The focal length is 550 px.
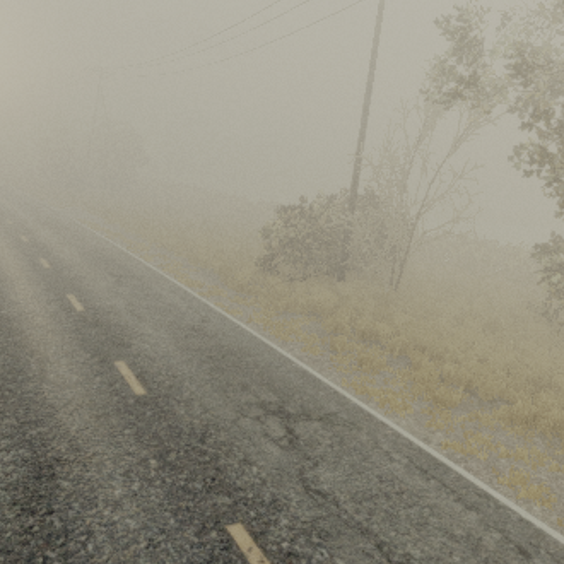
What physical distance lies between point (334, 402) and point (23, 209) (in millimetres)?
27707

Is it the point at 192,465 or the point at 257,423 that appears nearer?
the point at 192,465

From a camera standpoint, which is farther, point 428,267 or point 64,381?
point 428,267

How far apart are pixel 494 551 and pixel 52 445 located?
5538 mm

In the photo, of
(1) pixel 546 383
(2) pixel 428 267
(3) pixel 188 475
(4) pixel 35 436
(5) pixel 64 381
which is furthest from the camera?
(2) pixel 428 267

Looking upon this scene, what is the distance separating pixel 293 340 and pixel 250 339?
4.00 feet

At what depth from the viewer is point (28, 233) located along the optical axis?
23560 mm

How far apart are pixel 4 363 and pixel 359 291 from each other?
11.2m

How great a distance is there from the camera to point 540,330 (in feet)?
53.4

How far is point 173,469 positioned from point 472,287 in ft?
55.8

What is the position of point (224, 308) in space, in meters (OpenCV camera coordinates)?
(-1.66, 0.64, 15.97)

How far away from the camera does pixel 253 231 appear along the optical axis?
32871mm

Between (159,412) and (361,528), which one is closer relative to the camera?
(361,528)

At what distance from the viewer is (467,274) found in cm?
2499

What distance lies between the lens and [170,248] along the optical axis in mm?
24452

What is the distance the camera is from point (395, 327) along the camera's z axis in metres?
15.4

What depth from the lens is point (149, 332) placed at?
12472 mm

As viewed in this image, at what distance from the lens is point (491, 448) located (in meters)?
9.45

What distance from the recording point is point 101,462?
7.37 metres

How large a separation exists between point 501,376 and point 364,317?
4.14 metres

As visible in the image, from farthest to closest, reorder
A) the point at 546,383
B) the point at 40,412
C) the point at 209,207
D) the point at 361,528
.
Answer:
1. the point at 209,207
2. the point at 546,383
3. the point at 40,412
4. the point at 361,528

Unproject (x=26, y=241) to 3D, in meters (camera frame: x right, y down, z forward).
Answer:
(-10.17, -1.71, 21.54)
